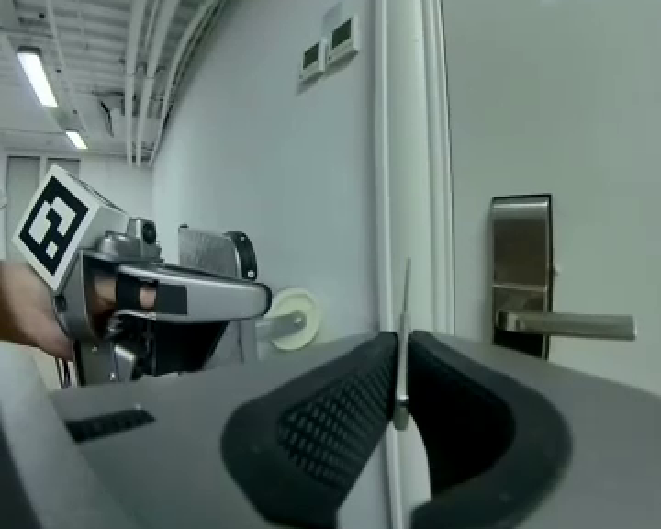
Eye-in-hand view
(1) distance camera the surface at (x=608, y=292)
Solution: Approx. 198 mm
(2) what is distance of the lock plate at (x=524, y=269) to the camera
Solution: Approx. 261 mm
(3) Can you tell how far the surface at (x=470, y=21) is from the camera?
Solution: Approx. 247 mm
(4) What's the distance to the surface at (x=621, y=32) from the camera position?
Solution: Approx. 114 mm
